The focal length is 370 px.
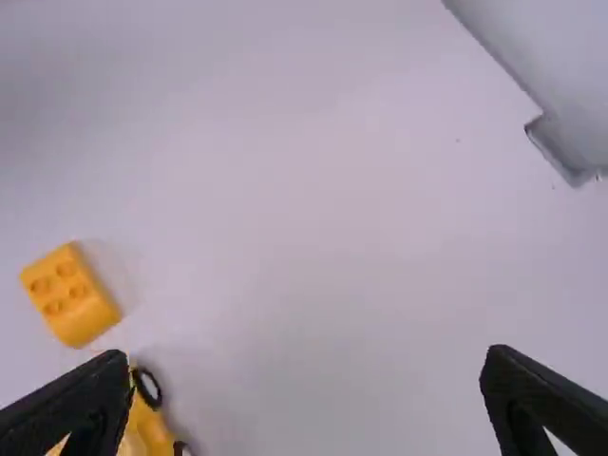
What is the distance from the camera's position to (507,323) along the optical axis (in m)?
0.261

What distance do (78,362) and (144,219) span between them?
0.322ft

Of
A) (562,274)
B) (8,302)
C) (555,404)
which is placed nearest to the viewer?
(555,404)

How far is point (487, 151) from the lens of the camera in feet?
0.988

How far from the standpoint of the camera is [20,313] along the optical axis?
233mm

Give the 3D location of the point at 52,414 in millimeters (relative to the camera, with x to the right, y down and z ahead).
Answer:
(-46, 33, 67)

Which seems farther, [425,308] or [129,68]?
[129,68]

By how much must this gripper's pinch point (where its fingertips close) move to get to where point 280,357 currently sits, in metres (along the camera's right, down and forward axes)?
(-0.016, 0.046, 0.145)

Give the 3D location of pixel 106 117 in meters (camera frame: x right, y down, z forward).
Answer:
(-0.149, -0.086, 0.277)

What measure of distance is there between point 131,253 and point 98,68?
153 mm

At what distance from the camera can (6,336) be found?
0.229 m

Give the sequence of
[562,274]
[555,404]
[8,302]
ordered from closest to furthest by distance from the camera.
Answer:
[555,404], [8,302], [562,274]

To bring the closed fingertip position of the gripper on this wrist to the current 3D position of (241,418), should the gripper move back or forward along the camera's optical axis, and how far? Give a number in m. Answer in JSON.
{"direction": "forward", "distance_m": 0.133}

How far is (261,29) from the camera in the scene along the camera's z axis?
1.030 ft

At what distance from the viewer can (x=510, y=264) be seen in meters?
0.274

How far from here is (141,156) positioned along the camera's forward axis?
0.271 metres

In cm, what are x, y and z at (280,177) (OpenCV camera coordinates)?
(-1.8, -4.1, 27.7)

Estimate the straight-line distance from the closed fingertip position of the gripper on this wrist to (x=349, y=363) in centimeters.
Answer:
15.9

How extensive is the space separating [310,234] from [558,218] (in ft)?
0.647

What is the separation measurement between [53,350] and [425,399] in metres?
0.237

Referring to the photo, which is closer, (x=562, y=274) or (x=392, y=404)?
(x=392, y=404)

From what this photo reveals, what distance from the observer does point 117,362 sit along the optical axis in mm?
89

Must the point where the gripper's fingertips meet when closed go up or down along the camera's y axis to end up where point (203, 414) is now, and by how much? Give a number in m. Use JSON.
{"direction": "down", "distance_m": 0.077}

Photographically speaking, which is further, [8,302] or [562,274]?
[562,274]

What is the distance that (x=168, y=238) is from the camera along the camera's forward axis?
0.838 feet

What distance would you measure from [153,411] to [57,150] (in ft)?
0.638
